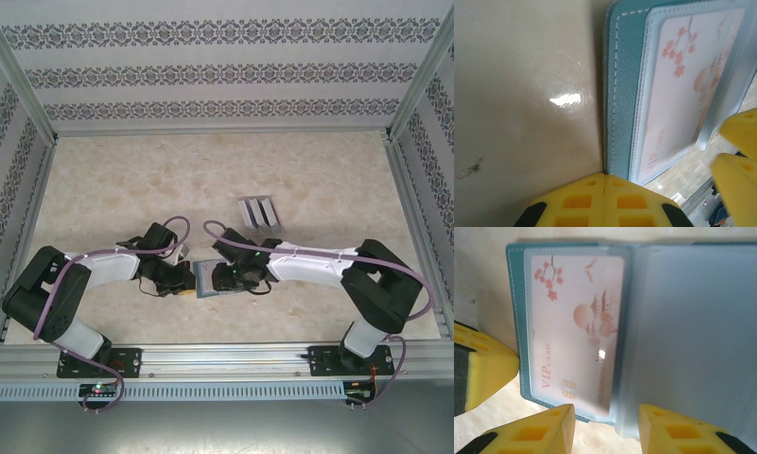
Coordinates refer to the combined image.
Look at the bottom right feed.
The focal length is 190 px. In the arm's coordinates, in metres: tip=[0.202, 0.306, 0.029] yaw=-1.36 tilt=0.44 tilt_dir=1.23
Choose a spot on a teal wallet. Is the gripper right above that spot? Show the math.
Teal wallet: at (521, 322)
Spot straight below the gripper: (615, 399)
Error right in the picture ~ -0.065 m
Error up in the picture ~ 0.042 m
Picture right, in the arm's axes = (cos(yaw), sin(yaw)) = (cos(-1.36), sin(-1.36)) = (0.209, -0.978)
Picture up, in the arm's axes = (-sin(yaw), cos(yaw)) = (0.978, 0.209)
Move = error right * picture right + error up * picture up = -0.065 * (0.209, -0.978) + 0.042 * (0.978, 0.209) = (0.027, 0.072) m
Goal = tip + move = (0.202, 0.306) + (0.027, 0.072) = (0.229, 0.378) m
Length of the move = sqrt(0.027**2 + 0.072**2) = 0.077 m
Lined up (within 0.02 m)? 0.077 >= 0.02, so no
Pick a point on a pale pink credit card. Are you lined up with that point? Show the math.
Pale pink credit card: at (577, 322)
Spot straight below the gripper: (615, 399)
Error right in the picture ~ -0.021 m
Error up in the picture ~ 0.044 m
Picture right, in the arm's axes = (cos(yaw), sin(yaw)) = (cos(-1.36), sin(-1.36)) = (0.209, -0.978)
Picture up, in the arm's axes = (-sin(yaw), cos(yaw)) = (0.978, 0.209)
Move = error right * picture right + error up * picture up = -0.021 * (0.209, -0.978) + 0.044 * (0.978, 0.209) = (0.039, 0.030) m
Goal = tip + move = (0.202, 0.306) + (0.039, 0.030) = (0.241, 0.336) m
Length of the move = sqrt(0.039**2 + 0.030**2) = 0.049 m
Lined up (within 0.02 m)? 0.049 >= 0.02, so no
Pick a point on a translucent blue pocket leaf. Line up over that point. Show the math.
Translucent blue pocket leaf: at (690, 336)
Spot straight below the gripper: (615, 399)
Error right in the picture ~ 0.035 m
Error up in the picture ~ 0.040 m
Picture right, in the arm's axes = (cos(yaw), sin(yaw)) = (cos(-1.36), sin(-1.36)) = (0.209, -0.978)
Picture up, in the arm's axes = (-sin(yaw), cos(yaw)) = (0.978, 0.209)
Move = error right * picture right + error up * picture up = 0.035 * (0.209, -0.978) + 0.040 * (0.978, 0.209) = (0.046, -0.026) m
Goal = tip + move = (0.202, 0.306) + (0.046, -0.026) = (0.248, 0.280) m
Length of the move = sqrt(0.046**2 + (-0.026)**2) = 0.053 m
Lined up already (within 0.02 m)? 0.053 >= 0.02, so no
